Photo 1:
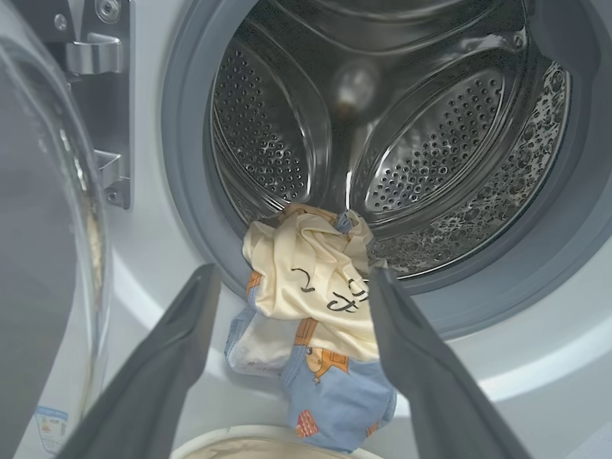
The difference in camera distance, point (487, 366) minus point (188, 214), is 0.08 meters.
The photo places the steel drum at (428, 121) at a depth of 0.60 meters.
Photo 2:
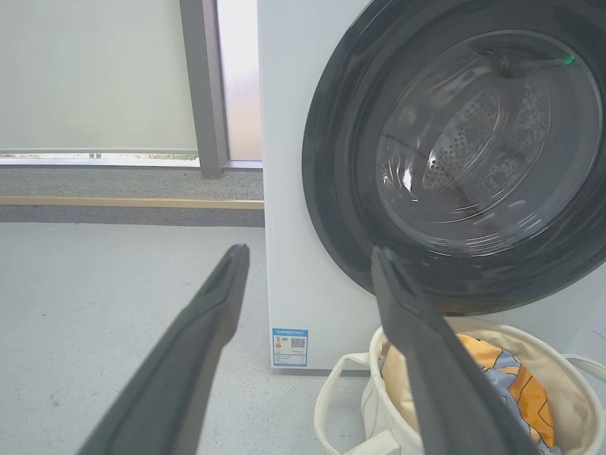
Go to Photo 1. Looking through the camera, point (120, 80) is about 0.23 meters away.
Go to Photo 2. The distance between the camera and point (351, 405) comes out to 0.62 meters.
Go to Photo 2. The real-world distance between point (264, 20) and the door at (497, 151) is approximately 0.37 meters.
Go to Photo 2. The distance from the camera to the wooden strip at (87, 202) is 1.28 meters.
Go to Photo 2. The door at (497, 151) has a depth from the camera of 0.45 meters.
